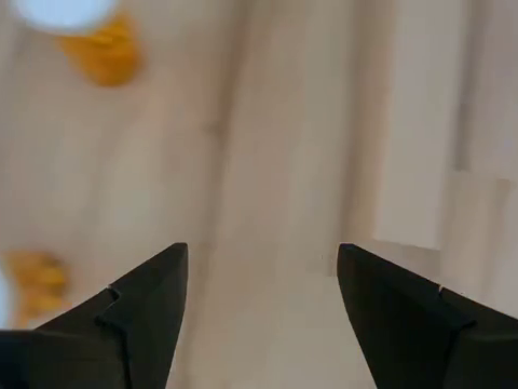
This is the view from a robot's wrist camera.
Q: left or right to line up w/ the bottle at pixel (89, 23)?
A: left
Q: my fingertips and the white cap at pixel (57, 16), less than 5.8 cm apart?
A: No.
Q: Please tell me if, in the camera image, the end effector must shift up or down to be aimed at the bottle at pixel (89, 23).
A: up
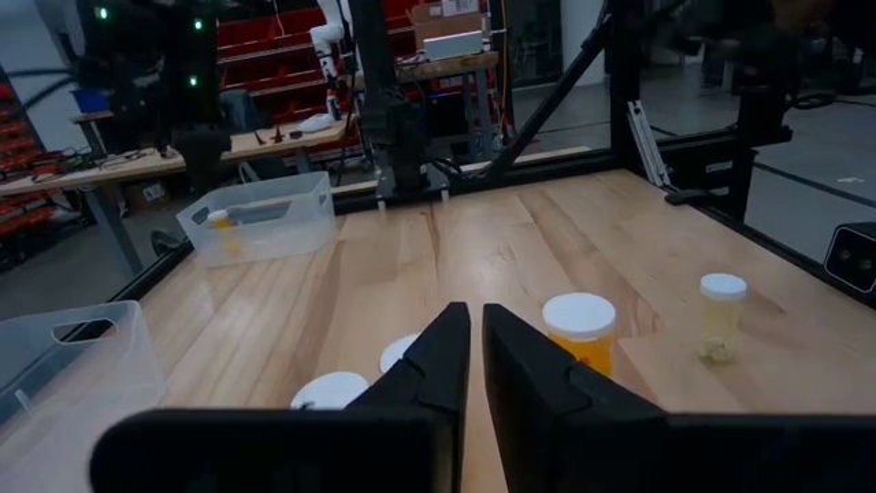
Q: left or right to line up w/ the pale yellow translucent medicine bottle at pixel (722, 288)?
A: right
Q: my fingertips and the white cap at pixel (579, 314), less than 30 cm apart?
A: Yes.
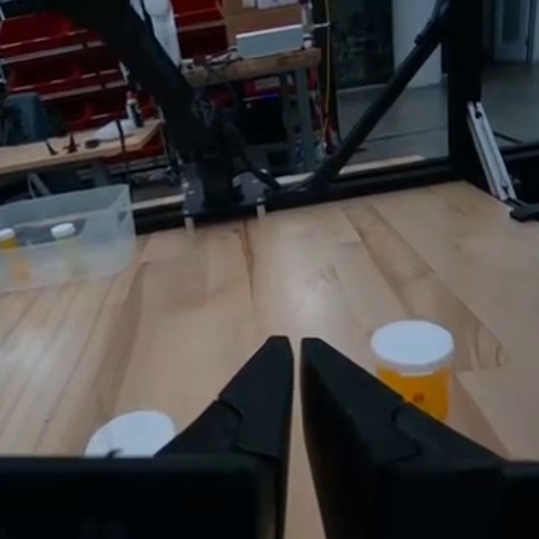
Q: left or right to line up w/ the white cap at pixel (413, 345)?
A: right
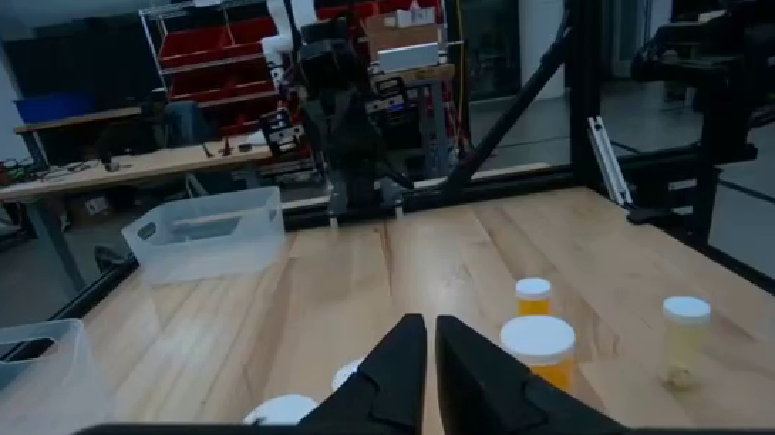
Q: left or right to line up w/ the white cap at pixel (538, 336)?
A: right
